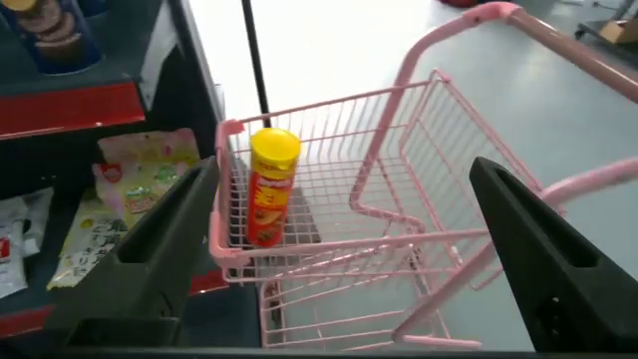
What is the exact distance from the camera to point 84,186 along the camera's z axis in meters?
0.789

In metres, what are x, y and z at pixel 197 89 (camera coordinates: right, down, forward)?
(-0.242, -0.183, 0.656)

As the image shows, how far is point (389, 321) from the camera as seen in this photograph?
3.468 ft

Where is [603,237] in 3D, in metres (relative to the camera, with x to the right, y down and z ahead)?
(1.208, 0.245, 1.374)

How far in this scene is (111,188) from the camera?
1.945 feet

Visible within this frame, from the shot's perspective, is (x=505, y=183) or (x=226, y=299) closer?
(x=505, y=183)

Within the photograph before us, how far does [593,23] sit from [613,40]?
0.291 meters

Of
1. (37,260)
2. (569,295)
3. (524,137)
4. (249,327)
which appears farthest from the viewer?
(524,137)

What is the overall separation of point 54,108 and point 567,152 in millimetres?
2152

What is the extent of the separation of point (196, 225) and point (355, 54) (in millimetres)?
2534

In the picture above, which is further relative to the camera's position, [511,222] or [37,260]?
[37,260]

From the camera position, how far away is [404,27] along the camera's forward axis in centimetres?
270.0

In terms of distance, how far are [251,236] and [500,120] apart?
1.871 m

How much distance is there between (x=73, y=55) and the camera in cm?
34.0

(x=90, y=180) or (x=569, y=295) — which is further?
(x=90, y=180)

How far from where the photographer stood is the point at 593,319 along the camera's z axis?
64 millimetres

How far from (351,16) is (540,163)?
1944mm

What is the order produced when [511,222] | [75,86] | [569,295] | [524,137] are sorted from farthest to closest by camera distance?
[524,137] > [75,86] > [511,222] > [569,295]

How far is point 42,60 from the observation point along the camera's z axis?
1.098ft

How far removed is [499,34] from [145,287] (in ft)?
10.548

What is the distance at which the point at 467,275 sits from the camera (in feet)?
1.592

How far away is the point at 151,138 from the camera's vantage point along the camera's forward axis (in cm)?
63.7

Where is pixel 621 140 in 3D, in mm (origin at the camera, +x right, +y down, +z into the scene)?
(1686, -222, 1806)
